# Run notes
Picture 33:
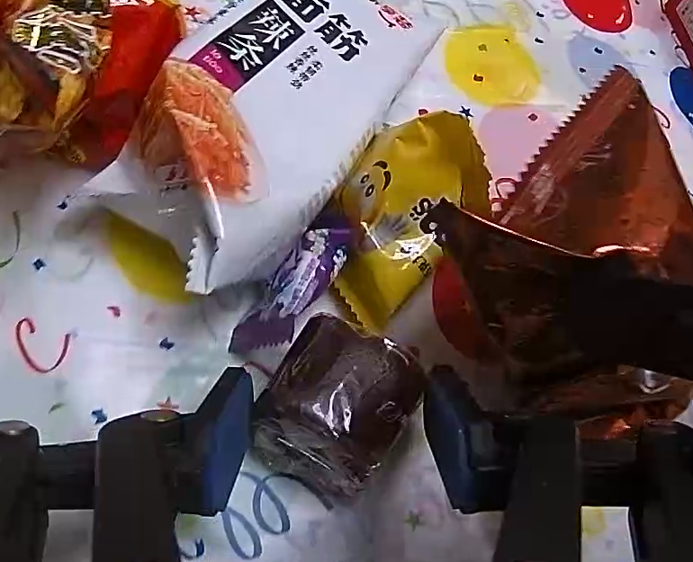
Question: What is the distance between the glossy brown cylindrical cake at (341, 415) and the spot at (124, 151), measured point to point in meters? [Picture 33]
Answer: Straight line: 0.091 meters.

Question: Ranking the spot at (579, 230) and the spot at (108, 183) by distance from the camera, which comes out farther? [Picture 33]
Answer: The spot at (108, 183).

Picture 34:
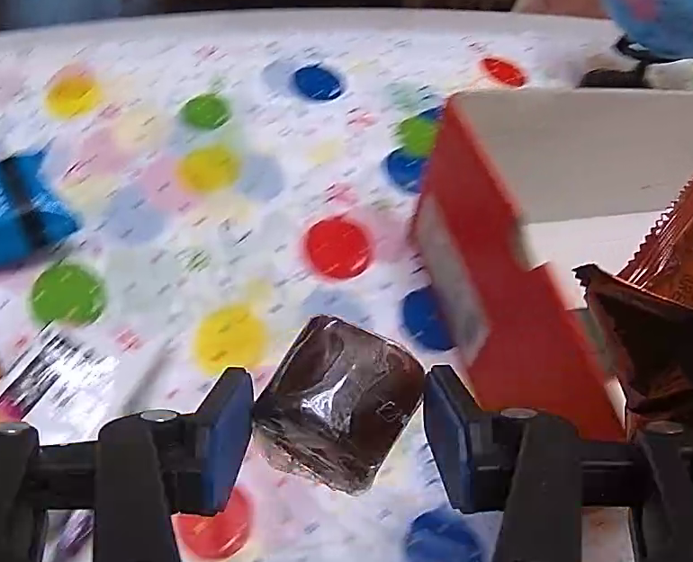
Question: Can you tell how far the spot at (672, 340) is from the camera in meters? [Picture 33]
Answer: It's about 0.111 meters away.

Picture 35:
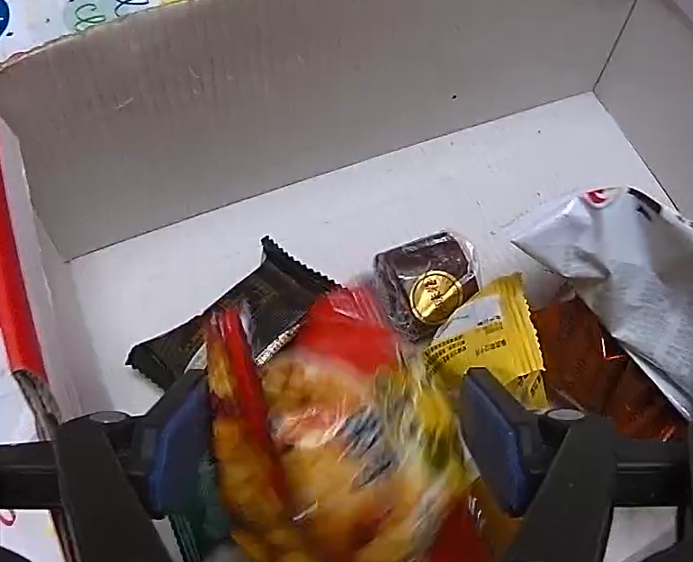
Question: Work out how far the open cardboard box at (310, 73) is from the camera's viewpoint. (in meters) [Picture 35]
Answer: 0.236 meters from the camera.

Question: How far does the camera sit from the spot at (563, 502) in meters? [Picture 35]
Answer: It's about 0.077 meters away.

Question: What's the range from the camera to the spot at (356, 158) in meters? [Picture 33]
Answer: Looks like 0.182 meters.

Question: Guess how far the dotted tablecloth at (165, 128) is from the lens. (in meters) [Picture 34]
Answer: Around 0.471 meters.

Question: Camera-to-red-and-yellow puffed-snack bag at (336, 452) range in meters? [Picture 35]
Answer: Approximately 0.131 meters.

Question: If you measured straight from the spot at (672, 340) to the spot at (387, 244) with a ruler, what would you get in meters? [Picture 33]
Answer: Straight line: 0.083 meters.

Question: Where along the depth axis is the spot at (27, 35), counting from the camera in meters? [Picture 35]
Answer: It's about 0.322 meters away.

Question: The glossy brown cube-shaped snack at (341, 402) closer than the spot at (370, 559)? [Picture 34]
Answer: Yes

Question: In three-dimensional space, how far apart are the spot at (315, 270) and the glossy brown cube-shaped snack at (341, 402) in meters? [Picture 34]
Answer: It comes to 0.264 meters.

